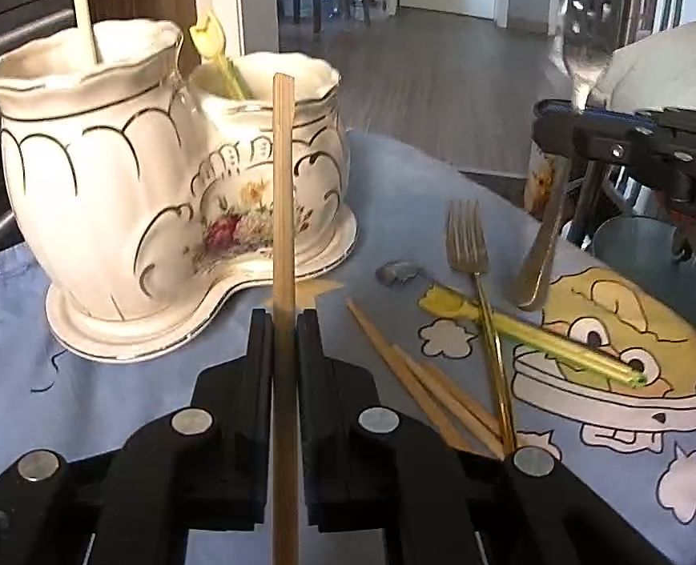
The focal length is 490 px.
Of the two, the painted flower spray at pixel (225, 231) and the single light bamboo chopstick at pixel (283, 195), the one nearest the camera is the single light bamboo chopstick.
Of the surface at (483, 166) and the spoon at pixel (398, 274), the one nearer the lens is the spoon at pixel (398, 274).
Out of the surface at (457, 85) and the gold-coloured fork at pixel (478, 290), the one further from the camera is the surface at (457, 85).
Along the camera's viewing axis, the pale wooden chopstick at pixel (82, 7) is 177 millimetres out.
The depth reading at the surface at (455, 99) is 1983 millimetres.
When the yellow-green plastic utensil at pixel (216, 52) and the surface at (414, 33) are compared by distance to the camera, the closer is the yellow-green plastic utensil at pixel (216, 52).
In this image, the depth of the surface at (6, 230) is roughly 513 millimetres.
